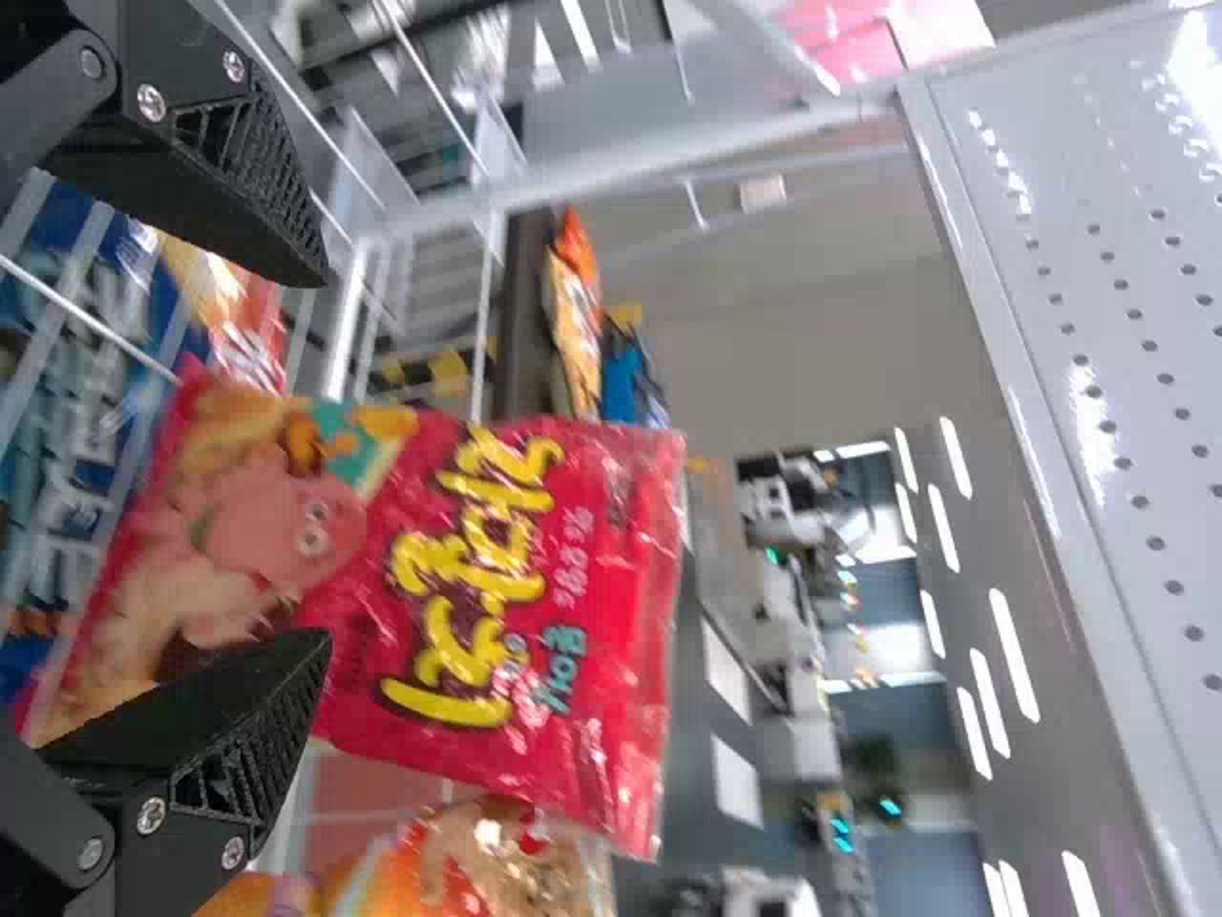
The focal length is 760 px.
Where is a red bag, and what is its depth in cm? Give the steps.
Position in the image: (489, 572)
Edges: (115, 539), (668, 647)
Size in the image = sqrt((668 - 115)**2 + (647 - 539)**2) = 563 px
Real size ~ 21.0 cm
Depth = focal length * real size / size in the image = 760 * 21.0 / 563 = 28.3 cm
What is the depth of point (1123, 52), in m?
0.369
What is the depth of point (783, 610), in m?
7.256
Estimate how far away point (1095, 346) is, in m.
0.304
